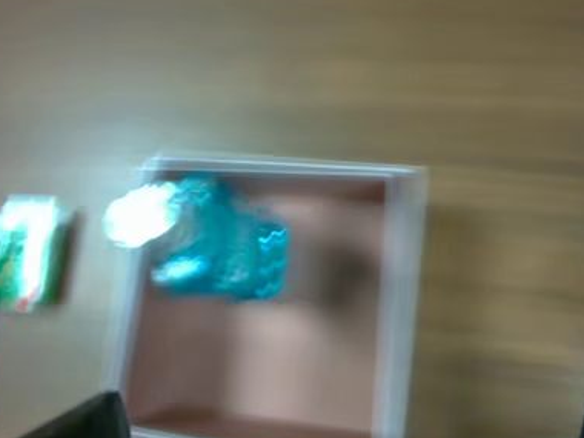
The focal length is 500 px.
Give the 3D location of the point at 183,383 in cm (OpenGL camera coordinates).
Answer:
(-8.9, -13.8, -43.2)

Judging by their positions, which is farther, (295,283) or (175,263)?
(295,283)

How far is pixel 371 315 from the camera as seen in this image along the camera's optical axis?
40.1cm

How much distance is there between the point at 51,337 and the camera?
47.6 centimetres

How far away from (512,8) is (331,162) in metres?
0.211

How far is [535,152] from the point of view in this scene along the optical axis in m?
0.391

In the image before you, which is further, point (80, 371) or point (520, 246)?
point (80, 371)

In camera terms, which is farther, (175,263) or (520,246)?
(520,246)

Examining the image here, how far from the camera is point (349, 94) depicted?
44.6 centimetres

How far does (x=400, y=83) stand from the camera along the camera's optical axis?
0.435 meters

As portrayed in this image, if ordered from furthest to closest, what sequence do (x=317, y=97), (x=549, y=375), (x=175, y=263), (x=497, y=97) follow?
(x=317, y=97), (x=497, y=97), (x=549, y=375), (x=175, y=263)

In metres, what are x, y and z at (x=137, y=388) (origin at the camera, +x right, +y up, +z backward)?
(-0.112, -0.125, -0.383)

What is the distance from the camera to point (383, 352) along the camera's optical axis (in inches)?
15.42

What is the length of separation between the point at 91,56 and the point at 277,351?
0.345 m

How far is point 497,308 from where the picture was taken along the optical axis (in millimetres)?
375

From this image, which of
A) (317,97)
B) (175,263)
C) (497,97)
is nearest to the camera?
(175,263)

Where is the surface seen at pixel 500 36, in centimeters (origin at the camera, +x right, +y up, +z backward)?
(18.2, 16.1, -41.9)

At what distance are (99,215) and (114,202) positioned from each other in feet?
0.063

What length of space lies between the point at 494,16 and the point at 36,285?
1.532 ft

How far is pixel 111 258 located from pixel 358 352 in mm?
239

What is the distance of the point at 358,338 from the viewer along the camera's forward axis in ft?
1.311

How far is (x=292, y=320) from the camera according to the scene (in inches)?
16.45

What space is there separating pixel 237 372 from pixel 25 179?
28.3 cm
